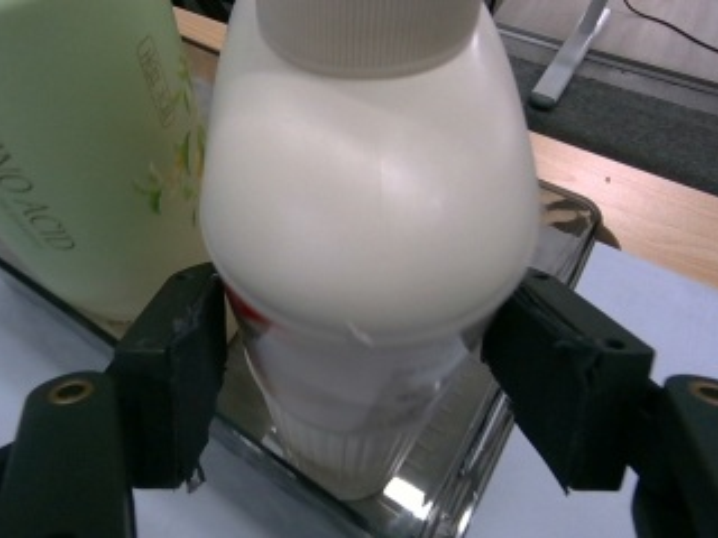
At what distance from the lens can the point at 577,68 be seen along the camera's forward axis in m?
1.401

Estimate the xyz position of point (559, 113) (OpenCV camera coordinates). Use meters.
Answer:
(0.513, -0.402, 1.304)

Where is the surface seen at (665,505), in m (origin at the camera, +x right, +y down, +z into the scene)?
(0.041, 0.032, 0.069)

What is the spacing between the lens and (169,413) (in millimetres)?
70

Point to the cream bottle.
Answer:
(366, 225)

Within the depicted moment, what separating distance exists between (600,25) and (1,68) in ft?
5.616

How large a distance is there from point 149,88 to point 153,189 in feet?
0.098

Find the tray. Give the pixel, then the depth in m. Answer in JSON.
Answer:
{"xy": [559, 238], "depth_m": 0.228}

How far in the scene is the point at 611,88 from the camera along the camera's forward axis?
4.461ft

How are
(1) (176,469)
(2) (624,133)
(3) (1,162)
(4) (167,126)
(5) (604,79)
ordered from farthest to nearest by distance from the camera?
(5) (604,79) > (2) (624,133) > (4) (167,126) > (3) (1,162) > (1) (176,469)

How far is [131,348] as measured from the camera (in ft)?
0.226

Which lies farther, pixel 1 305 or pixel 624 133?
pixel 624 133

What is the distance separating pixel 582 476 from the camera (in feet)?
0.259

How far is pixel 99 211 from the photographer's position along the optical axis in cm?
13.2

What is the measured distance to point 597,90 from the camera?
53.20 inches

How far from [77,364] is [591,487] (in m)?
0.239

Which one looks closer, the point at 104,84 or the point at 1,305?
the point at 104,84

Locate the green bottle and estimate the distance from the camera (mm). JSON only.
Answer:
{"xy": [30, 135], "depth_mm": 106}

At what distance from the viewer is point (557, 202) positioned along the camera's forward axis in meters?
0.218

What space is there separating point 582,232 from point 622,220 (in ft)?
0.463
